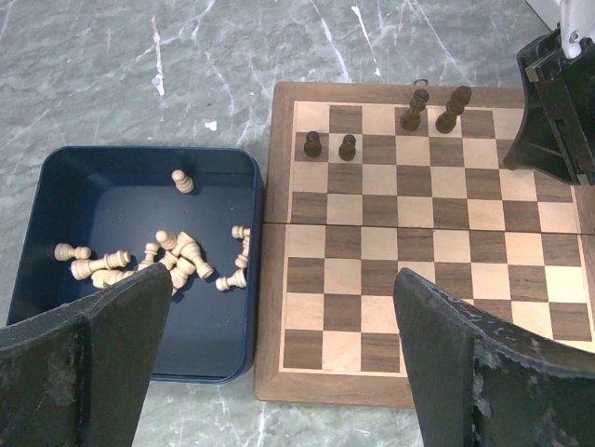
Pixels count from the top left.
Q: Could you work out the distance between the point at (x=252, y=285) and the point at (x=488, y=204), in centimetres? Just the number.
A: 21.5
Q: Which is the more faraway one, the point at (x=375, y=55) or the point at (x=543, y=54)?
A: point at (x=375, y=55)
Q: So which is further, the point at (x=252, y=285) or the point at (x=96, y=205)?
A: point at (x=96, y=205)
